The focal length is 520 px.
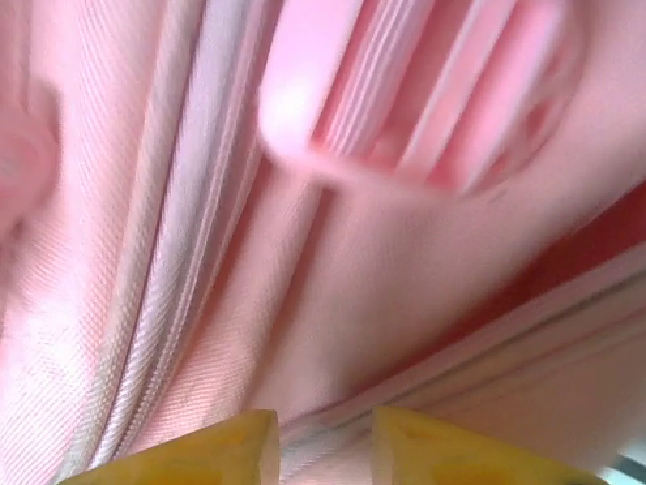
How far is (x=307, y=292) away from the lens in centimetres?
8.6

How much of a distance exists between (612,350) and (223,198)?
0.068 meters

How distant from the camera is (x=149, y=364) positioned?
0.308ft

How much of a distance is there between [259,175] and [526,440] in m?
0.067

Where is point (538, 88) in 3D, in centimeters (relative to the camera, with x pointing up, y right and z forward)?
(1.9, 2.7, 6.4)

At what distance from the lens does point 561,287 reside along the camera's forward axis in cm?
7.9

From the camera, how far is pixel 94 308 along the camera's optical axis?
0.306ft

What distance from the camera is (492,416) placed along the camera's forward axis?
0.092 m

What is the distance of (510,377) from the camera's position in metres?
0.088

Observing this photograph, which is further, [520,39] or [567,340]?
[567,340]

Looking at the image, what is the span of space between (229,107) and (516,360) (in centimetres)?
6.1

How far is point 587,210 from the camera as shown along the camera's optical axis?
0.075 metres

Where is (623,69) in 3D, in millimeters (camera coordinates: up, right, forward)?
(22, 39, 67)

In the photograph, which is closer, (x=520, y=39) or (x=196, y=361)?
(x=520, y=39)

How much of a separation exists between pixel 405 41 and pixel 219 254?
0.146 ft

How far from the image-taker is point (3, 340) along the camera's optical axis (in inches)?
4.08

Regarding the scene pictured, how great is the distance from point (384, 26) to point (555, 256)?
0.045 meters

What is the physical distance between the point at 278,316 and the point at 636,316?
5.7 centimetres

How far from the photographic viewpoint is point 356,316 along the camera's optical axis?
88 mm

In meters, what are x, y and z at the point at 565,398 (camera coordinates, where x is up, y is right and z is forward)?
(-0.027, 0.042, 0.090)
